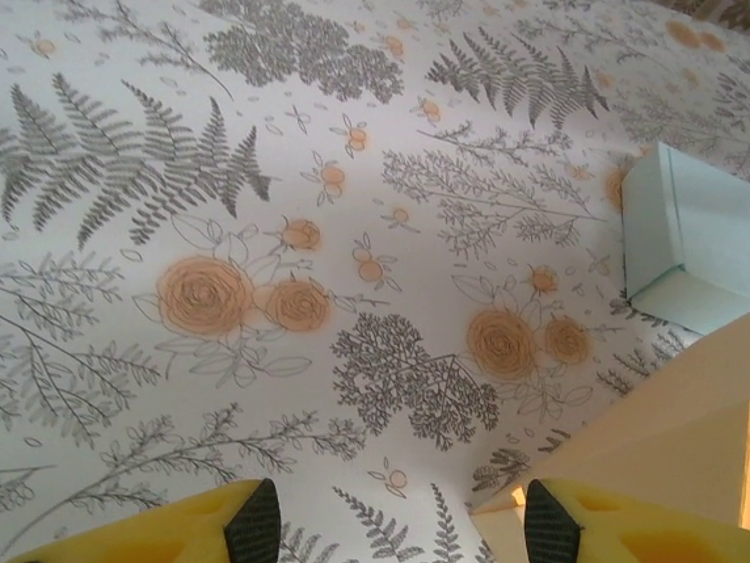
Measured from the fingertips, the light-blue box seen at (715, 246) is 28.1 centimetres away.
